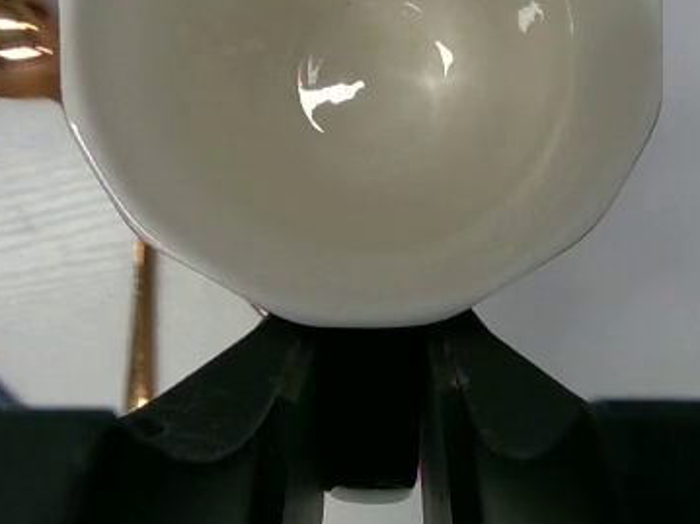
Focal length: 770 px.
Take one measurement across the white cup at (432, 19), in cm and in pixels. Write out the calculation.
Physical size: about 8.4 cm
Endpoints: (63, 19), (660, 19)
Size in the image = 660 - 63 = 597 px
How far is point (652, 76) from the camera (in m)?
0.109
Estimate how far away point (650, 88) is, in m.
0.109
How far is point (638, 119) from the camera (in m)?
0.108
